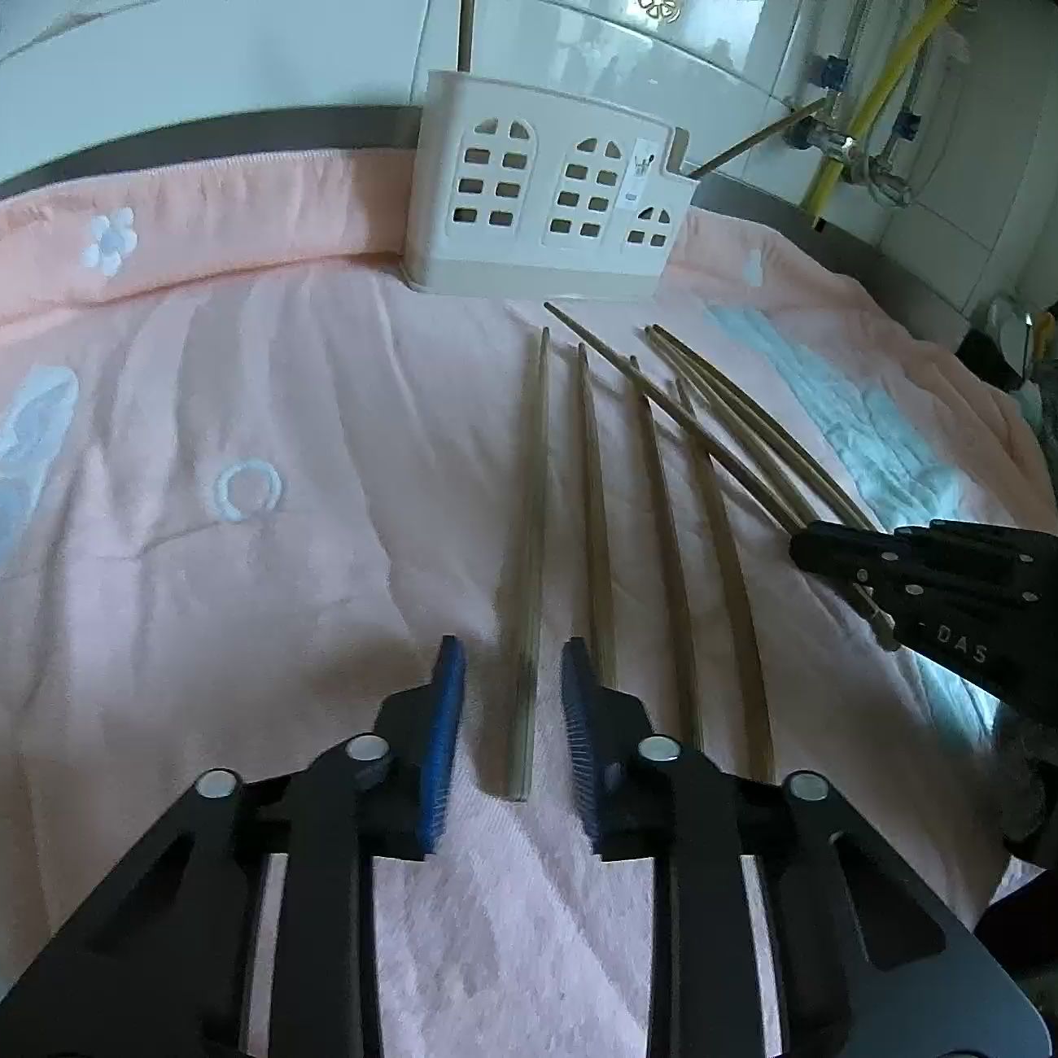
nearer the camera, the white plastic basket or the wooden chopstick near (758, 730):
wooden chopstick
